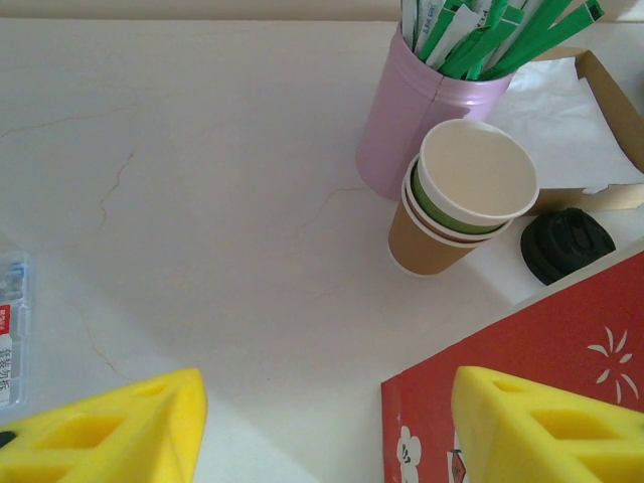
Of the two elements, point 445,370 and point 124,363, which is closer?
point 445,370

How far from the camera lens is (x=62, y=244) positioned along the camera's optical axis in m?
0.35

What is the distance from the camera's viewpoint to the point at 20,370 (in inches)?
11.24

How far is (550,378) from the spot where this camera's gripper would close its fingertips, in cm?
10.6

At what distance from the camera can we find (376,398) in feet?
1.05

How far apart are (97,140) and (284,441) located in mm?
345

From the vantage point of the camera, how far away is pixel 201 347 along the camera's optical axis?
12.68 inches

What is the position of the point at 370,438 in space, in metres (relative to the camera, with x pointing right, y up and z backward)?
(0.038, -0.154, -0.306)

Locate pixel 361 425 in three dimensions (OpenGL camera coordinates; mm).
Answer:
(31, -145, -310)

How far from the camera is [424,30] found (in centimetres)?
27.2

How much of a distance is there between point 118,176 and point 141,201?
0.04 meters

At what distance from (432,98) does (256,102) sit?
0.23 meters

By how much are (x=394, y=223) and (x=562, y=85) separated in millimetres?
347

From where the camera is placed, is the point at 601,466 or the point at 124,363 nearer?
the point at 601,466

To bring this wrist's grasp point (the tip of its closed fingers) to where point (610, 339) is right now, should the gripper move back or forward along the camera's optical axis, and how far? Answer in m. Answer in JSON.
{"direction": "forward", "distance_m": 0.037}

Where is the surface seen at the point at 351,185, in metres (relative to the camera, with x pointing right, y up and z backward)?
(0.031, 0.059, -0.422)

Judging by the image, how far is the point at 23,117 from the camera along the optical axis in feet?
1.34

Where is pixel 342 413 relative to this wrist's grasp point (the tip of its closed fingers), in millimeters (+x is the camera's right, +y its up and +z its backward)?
(14, -102, -219)

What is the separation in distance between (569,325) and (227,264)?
27.8 centimetres

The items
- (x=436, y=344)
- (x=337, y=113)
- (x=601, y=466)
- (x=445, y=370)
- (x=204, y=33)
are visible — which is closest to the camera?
(x=601, y=466)

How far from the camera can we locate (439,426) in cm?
22.8

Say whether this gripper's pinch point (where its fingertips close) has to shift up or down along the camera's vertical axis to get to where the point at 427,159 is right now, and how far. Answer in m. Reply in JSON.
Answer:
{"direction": "up", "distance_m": 0.092}

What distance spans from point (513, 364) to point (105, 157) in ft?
1.32

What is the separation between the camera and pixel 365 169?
415mm

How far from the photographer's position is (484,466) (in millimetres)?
77

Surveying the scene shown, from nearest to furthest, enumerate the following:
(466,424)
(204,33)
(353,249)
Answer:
(466,424)
(353,249)
(204,33)

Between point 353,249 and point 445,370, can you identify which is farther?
point 353,249
